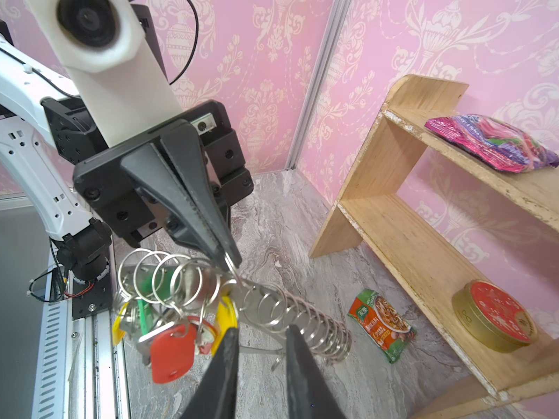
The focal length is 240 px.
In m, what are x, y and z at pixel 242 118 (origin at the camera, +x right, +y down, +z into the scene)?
(-0.134, -0.305, 0.827)

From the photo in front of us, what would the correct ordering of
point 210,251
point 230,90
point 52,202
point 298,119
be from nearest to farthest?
point 210,251, point 52,202, point 230,90, point 298,119

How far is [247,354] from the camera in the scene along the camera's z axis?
1.619 ft

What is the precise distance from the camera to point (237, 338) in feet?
0.29

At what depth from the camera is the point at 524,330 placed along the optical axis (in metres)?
0.39

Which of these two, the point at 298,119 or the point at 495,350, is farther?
the point at 298,119

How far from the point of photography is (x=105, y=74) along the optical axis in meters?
0.11

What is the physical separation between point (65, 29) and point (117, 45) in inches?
0.72

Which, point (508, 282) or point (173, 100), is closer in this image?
point (173, 100)

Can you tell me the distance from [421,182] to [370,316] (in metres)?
0.36

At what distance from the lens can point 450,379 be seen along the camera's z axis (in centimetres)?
57.8

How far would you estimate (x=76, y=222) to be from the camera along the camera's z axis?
402mm

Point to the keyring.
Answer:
[291, 315]

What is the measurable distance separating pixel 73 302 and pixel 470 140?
74.8 centimetres

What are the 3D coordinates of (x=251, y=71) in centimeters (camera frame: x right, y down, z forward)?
(-9.2, -41.4, 73.8)

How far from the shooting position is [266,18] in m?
0.67

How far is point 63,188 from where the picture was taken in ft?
1.24

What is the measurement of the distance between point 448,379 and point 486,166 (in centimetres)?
49.1
